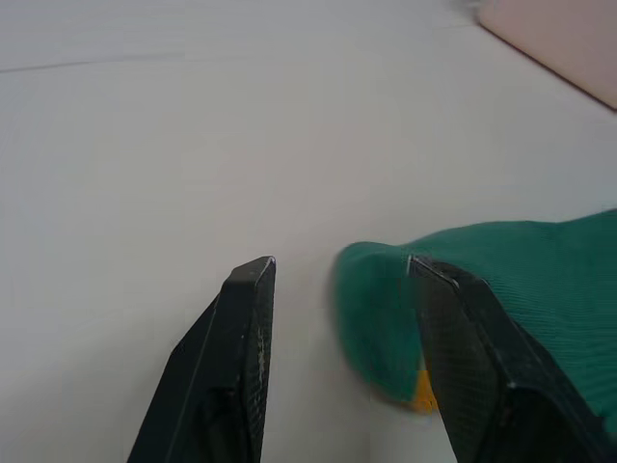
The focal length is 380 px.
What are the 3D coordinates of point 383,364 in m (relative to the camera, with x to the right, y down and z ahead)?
(0.020, 0.037, 0.105)

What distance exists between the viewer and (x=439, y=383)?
80mm

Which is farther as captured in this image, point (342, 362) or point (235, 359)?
point (342, 362)

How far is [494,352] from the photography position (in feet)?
0.198

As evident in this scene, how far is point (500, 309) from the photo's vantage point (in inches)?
2.71

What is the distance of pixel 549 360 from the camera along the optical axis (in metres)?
0.061

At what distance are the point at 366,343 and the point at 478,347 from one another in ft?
0.161

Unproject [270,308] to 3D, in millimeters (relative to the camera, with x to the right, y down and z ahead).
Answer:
(-9, 18, 89)

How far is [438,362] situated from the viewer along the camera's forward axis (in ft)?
0.263

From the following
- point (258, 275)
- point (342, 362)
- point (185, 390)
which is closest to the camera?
point (185, 390)

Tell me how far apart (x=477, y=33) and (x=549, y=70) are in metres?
0.080

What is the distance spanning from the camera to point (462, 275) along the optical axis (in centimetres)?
7.9

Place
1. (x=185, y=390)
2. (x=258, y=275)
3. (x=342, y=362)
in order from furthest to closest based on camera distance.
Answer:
(x=342, y=362)
(x=258, y=275)
(x=185, y=390)

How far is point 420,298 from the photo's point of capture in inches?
3.65

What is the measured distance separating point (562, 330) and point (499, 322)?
76 mm

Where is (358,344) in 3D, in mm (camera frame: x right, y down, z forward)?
(14, 33, 110)

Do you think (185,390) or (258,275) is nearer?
(185,390)

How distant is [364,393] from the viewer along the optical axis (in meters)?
0.103

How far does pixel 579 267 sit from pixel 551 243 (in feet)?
0.046

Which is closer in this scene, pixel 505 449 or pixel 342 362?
pixel 505 449

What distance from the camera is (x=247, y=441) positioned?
6.3 centimetres

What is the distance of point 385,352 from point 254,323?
5.1 centimetres

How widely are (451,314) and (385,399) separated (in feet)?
0.132
